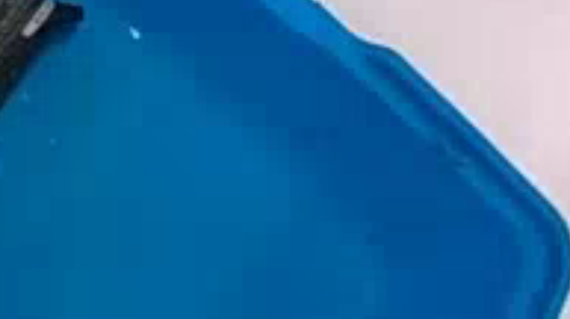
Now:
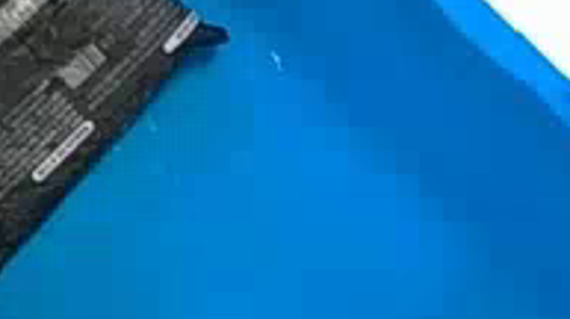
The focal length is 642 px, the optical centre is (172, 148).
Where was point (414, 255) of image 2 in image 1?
[259, 188]
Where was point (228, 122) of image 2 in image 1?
[92, 89]
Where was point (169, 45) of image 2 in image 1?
[28, 31]
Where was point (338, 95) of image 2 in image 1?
[186, 59]
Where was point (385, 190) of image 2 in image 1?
[232, 136]
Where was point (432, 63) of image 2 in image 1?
[253, 31]
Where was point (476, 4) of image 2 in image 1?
out of view
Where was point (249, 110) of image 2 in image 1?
[110, 77]
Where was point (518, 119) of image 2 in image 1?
[322, 74]
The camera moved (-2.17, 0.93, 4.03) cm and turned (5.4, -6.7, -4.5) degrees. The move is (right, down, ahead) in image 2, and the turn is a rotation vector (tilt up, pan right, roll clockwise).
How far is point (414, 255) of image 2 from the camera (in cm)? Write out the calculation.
Match in image 1: (259, 188)
Lens distortion: small
Corrected for the turn = (259, 188) rotated by (-5.4, 6.7, 4.5) degrees = (332, 261)
Shift in x = 332 - 414 = -82 px
Pixels from centre = 332 - 172 = 160 px
Depth = (focal length * move right - pixels from centre * move ahead) / shift = (642 * (-2.17) - 160 * 4.03) / (-82) = (-1393.14 - 644.8) / (-82) = -2037.94 / (-82) = 24.9 cm
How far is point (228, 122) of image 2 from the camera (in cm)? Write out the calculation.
Match in image 1: (92, 89)
Lens distortion: small
Corrected for the turn = (92, 89) rotated by (-5.4, 6.7, 4.5) degrees = (170, 147)
Shift in x = 170 - 228 = -58 px
Pixels from centre = 170 - 172 = -2 px
Depth = (focal length * move right - pixels from centre * move ahead) / shift = (642 * (-2.17) - (-2) * 4.03) / (-58) = (-1393.14 - (-8.06)) / (-58) = -1385.08 / (-58) = 23.9 cm
